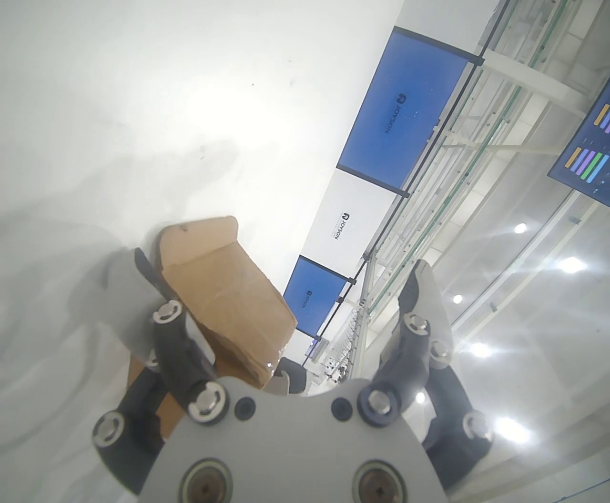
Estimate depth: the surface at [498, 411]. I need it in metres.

3.413 m

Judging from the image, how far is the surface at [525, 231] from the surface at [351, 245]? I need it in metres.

2.899 m

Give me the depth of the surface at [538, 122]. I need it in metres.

3.030 m

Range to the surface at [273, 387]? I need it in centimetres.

16.3 cm

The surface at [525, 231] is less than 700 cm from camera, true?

Yes

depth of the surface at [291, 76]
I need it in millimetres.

157 mm

